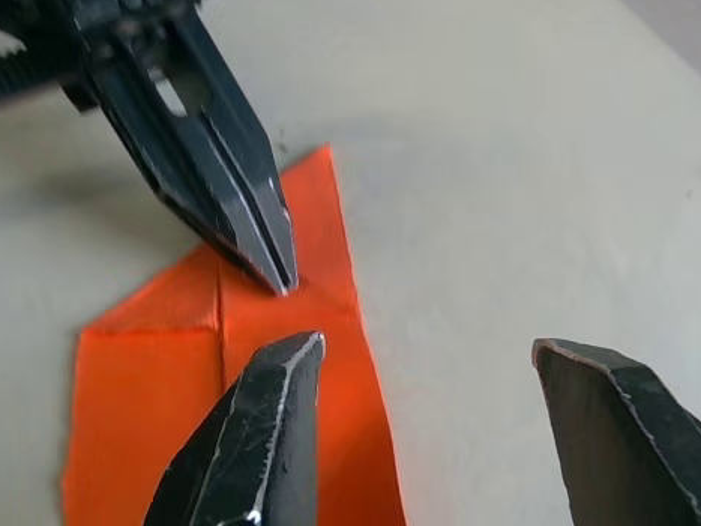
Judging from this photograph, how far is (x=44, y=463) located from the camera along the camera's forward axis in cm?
14.1

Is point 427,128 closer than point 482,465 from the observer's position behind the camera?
No

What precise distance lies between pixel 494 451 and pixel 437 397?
0.02 meters

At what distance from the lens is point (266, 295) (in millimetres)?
175

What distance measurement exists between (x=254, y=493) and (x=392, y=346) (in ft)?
0.36

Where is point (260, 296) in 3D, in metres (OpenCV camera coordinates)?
(-0.026, 0.010, 0.174)

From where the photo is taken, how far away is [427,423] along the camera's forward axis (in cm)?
15.5

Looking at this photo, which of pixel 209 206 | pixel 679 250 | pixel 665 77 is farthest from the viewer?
pixel 665 77

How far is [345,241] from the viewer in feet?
0.62

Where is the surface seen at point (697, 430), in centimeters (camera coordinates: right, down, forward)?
(4.1, 2.0, 6.5)

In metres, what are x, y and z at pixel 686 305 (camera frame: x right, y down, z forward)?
(0.114, 0.014, 0.189)

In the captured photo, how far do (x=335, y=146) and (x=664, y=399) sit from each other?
16.3cm

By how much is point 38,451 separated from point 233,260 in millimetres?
68

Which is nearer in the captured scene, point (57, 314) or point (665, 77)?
point (57, 314)

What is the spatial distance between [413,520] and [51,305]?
0.371 ft

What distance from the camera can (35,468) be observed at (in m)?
0.14

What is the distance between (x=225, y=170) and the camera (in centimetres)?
16.3

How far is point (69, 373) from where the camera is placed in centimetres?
15.5

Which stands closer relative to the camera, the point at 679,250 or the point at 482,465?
the point at 482,465

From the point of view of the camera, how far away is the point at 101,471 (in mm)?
141

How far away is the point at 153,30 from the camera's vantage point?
156 millimetres

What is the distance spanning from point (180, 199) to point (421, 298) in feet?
0.25

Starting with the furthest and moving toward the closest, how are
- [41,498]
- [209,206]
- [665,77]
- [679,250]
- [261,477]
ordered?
1. [665,77]
2. [679,250]
3. [209,206]
4. [41,498]
5. [261,477]
